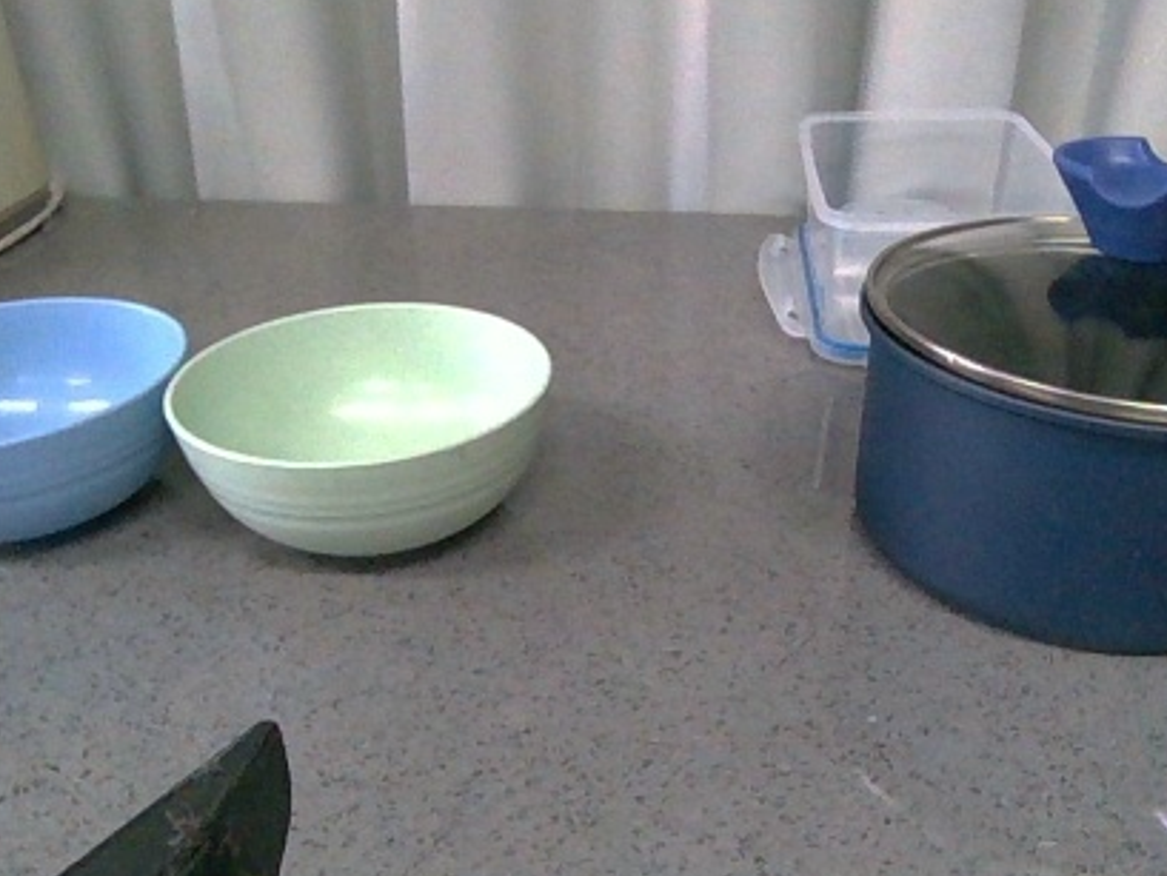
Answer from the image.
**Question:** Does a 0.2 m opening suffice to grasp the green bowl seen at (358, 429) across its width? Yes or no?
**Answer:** yes

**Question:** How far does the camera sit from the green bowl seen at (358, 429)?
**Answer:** 45.9 cm

